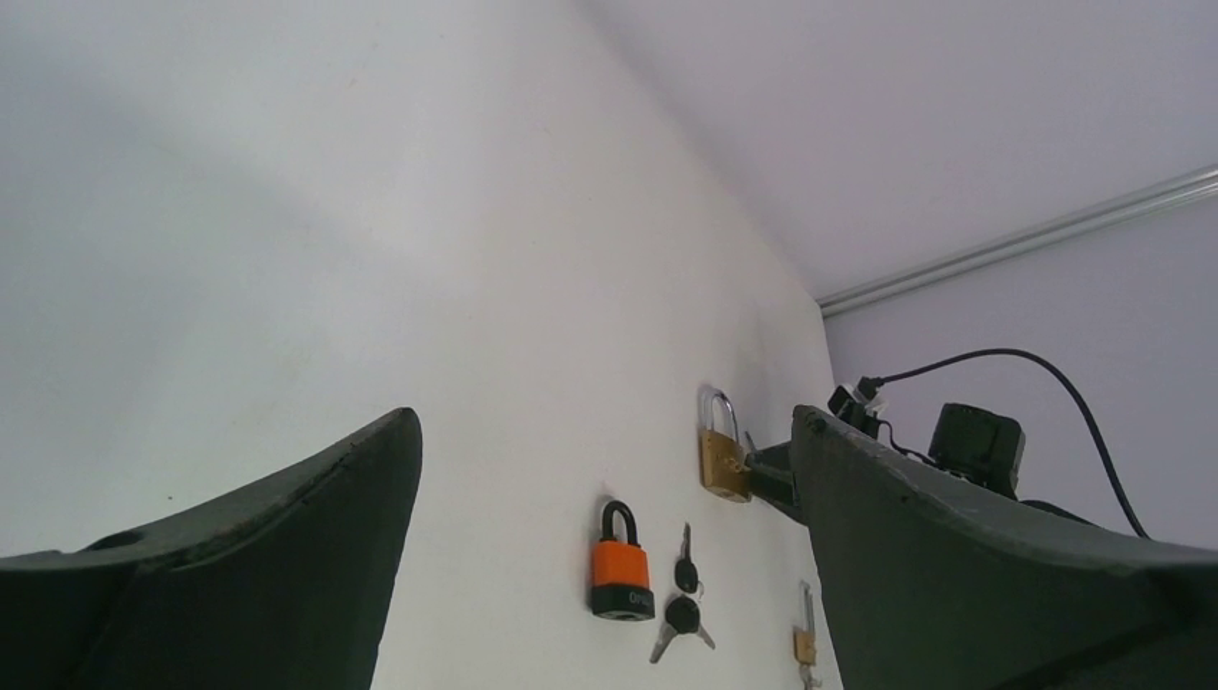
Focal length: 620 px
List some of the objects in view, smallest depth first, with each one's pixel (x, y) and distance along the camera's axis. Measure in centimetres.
orange and black padlock: [621, 591], 36.3 cm
black key: [685, 574], 45.4 cm
brass padlock: [803, 640], 58.5 cm

